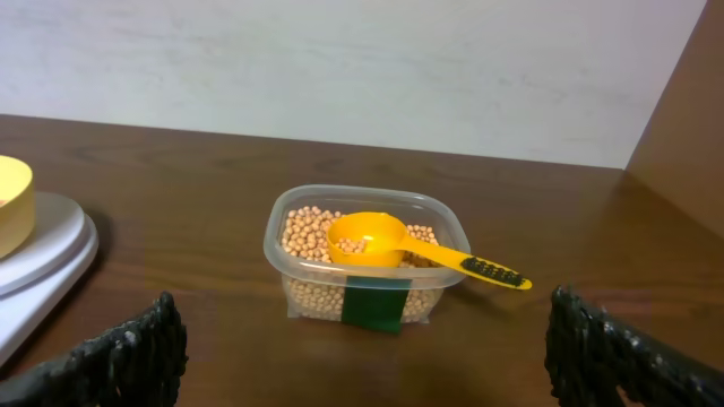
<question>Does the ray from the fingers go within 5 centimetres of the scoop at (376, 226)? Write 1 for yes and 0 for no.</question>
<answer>0</answer>
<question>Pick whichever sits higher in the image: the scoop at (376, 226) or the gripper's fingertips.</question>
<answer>the scoop at (376, 226)</answer>
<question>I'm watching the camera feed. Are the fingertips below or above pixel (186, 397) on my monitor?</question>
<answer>above</answer>
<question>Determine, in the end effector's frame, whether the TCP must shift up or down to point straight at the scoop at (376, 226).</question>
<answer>down</answer>
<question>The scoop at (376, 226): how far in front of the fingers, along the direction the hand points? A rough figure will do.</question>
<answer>22 centimetres</answer>
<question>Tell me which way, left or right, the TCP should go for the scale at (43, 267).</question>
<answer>left</answer>
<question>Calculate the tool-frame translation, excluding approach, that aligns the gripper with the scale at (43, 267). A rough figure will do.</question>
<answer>left 24 centimetres, down 9 centimetres</answer>
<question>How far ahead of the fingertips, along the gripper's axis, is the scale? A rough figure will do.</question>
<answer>16 centimetres</answer>
